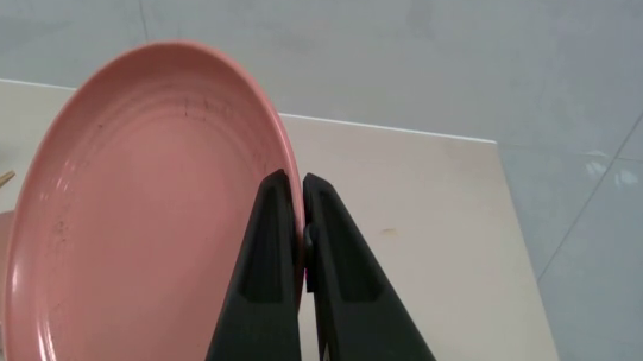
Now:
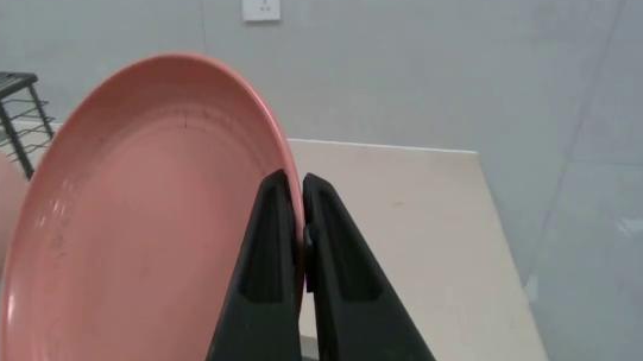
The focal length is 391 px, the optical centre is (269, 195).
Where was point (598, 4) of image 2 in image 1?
out of view
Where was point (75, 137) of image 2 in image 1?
moved
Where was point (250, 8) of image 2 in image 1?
out of view
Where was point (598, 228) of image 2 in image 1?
[635, 241]
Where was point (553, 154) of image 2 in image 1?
[596, 149]
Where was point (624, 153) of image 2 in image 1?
out of view
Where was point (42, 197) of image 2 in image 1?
moved
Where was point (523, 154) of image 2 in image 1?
[555, 147]
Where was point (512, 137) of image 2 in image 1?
[544, 123]
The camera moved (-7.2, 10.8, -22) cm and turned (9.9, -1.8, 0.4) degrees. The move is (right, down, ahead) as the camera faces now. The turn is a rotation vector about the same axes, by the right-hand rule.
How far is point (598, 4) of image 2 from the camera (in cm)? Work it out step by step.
Match in image 1: out of view, so can't triangulate
Estimated depth ≈ 64.9 cm
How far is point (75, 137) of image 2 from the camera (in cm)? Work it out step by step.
Match in image 1: it moved, so can't triangulate
Estimated depth ≈ 16.9 cm
